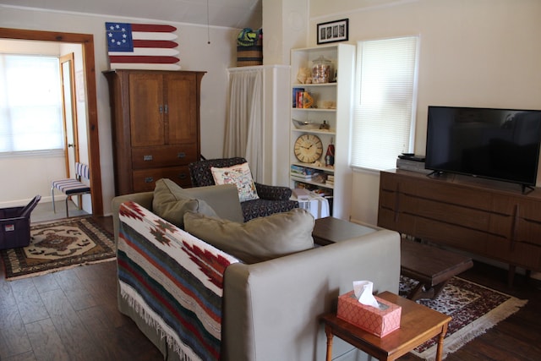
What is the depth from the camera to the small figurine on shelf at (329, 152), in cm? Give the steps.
Edge pixels: (330, 138), (329, 166)
Physical size across the line of sight ≈ 31.0 cm
Size in the image = √((330 − 329)² + (166 − 138)²) = 28 px
Focal length ≈ 470 px
Depth = focal length × physical size / size in the image = 470 × 31.0 / 28 = 520.4 cm
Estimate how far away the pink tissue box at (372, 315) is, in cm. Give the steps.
Edge pixels: (337, 300), (400, 325)
Physical size across the line of sight ≈ 26.2 cm
Size in the image = √((400 − 337)² + (325 − 300)²) = 68 px
Depth = focal length × physical size / size in the image = 470 × 26.2 / 68 = 181.1 cm
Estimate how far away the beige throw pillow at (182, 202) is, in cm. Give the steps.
Edge pixels: (158, 179), (218, 218)
Physical size across the line of sight ≈ 40.6 cm
Size in the image = √((218 − 158)² + (218 − 179)²) = 72 px
Depth = focal length × physical size / size in the image = 470 × 40.6 / 72 = 265.0 cm
